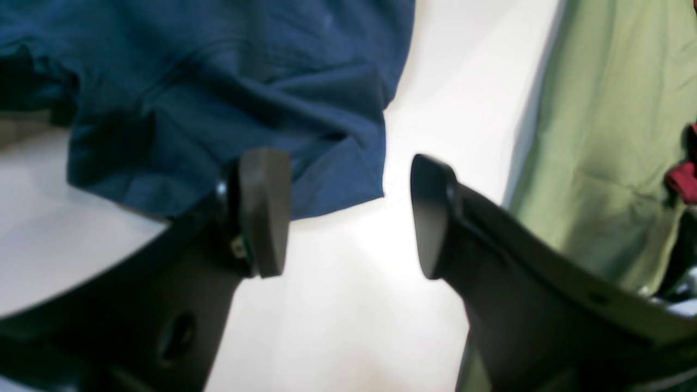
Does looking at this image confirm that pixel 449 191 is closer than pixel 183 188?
Yes

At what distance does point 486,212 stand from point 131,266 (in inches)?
3.25

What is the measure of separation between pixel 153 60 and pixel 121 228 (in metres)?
0.092

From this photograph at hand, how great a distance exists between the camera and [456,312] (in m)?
0.238

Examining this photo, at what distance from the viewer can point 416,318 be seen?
0.749 feet

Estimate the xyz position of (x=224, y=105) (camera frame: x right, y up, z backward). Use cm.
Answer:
(-6.8, 5.0, -16.3)

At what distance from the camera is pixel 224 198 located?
0.080m

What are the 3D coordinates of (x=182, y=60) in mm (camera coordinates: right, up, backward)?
(-83, 68, -148)

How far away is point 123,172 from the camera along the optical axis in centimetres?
15.4

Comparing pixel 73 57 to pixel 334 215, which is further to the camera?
pixel 334 215

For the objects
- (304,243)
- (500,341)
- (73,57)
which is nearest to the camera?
(500,341)

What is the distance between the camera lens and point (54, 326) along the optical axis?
46 mm

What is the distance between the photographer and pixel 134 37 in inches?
5.73

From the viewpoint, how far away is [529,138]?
0.780 feet

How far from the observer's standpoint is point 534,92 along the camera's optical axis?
0.234 metres

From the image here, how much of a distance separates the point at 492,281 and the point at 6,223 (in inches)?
8.75

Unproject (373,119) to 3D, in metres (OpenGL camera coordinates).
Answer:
(0.016, 0.049, -0.192)

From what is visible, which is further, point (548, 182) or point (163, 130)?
point (548, 182)

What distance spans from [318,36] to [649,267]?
36.7 centimetres

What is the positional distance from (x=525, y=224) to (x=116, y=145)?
0.886 ft

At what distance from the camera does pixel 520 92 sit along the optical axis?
0.755 feet

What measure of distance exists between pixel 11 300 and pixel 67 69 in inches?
4.94

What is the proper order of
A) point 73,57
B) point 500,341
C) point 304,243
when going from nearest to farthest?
point 500,341, point 73,57, point 304,243
